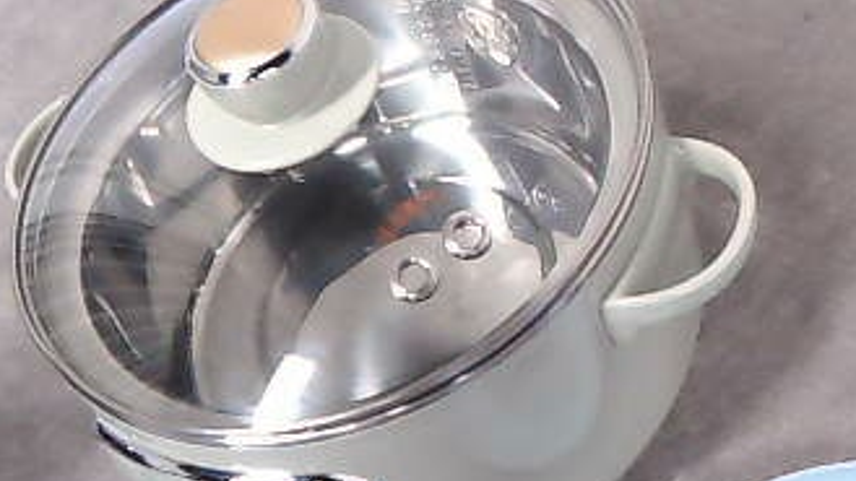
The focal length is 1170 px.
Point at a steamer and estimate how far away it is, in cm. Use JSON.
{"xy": [375, 232], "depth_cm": 52.7}
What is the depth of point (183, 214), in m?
0.486
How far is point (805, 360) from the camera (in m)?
0.478
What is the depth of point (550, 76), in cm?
45.7
